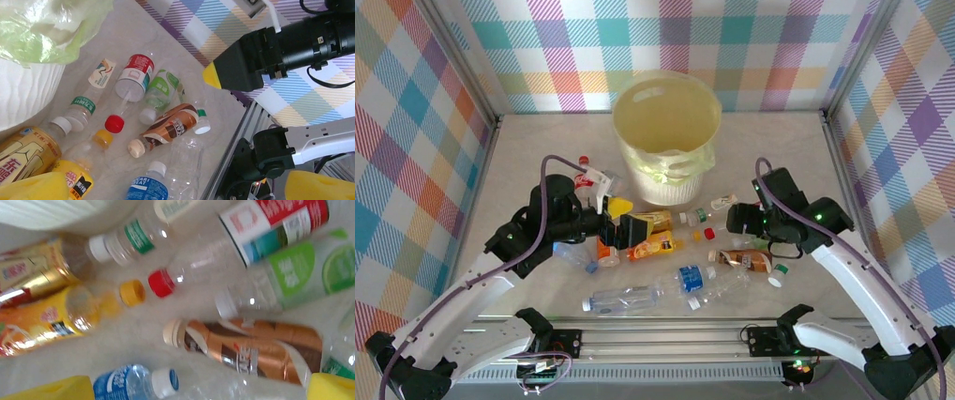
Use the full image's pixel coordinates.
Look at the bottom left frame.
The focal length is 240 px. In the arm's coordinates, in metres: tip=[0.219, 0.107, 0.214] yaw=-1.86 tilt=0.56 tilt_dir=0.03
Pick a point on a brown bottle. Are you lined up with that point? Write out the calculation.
Brown bottle: at (254, 344)
Spot straight below the gripper: (228, 340)
Gap right in the image ≈ 0.025 m
Gap up in the image ≈ -0.002 m
Image right, in the arm's axes = (cos(yaw), sin(yaw)) = (cos(-1.86), sin(-1.86)) = (-0.285, -0.958)
Image up, in the arm's axes = (-sin(yaw), cos(yaw)) = (0.958, -0.285)
Move = gap right × image right + gap up × image up = 0.025 × (-0.285, -0.958) + (-0.002) × (0.958, -0.285) = (-0.009, -0.023) m
Target = tip + move = (0.219, 0.107) + (-0.009, -0.023) = (0.210, 0.084) m
Length of the move = √((-0.009)² + (-0.023)²) = 0.025 m
Lined up (within 0.02 m)? 0.025 ≥ 0.02, so no
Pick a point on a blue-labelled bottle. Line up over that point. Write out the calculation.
Blue-labelled bottle: at (121, 393)
Spot straight below the gripper: (228, 340)
Gap right in the image ≈ -0.112 m
Gap up in the image ≈ -0.055 m
Image right, in the arm's axes = (cos(yaw), sin(yaw)) = (cos(-1.86), sin(-1.86)) = (-0.285, -0.958)
Image up, in the arm's axes = (-sin(yaw), cos(yaw)) = (0.958, -0.285)
Move = gap right × image right + gap up × image up = -0.112 × (-0.285, -0.958) + (-0.055) × (0.958, -0.285) = (-0.021, 0.123) m
Target = tip + move = (0.219, 0.107) + (-0.021, 0.123) = (0.198, 0.230) m
Length of the move = √((-0.021)² + 0.123²) = 0.125 m
Lined up to begin with (within 0.02 m)? 0.125 ≥ 0.02, so no
